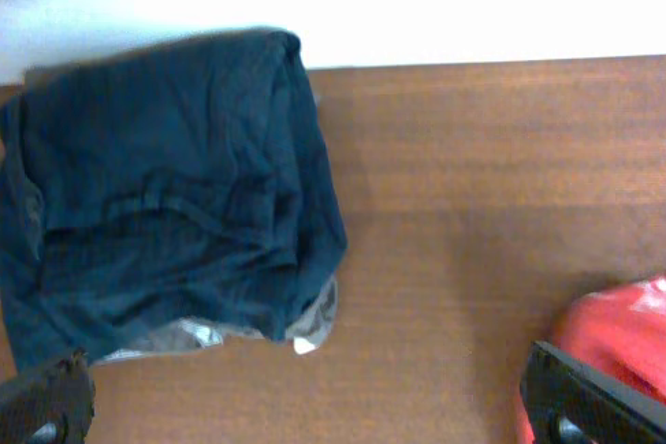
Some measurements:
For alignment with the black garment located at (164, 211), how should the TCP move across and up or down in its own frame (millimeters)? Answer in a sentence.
The sideways and vertical offset from the gripper's axis to the black garment located at (164, 211) is 114 millimeters to the left and 81 millimeters down.
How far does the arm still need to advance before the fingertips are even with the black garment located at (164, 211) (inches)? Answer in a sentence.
Along the tool axis, the black garment located at (164, 211) sits beyond the tool tip by 9.5 inches.
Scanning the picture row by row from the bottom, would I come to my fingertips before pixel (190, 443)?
No.
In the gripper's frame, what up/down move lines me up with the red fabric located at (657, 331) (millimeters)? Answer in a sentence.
The gripper's vertical error to the red fabric located at (657, 331), expressed in its own frame, is 150 millimeters down.
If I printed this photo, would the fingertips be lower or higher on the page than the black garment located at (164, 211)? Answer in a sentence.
The fingertips are lower in the photo.
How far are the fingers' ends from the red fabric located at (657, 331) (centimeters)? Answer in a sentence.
From the fingertips, the distance to the red fabric located at (657, 331) comes to 34.9 centimeters.
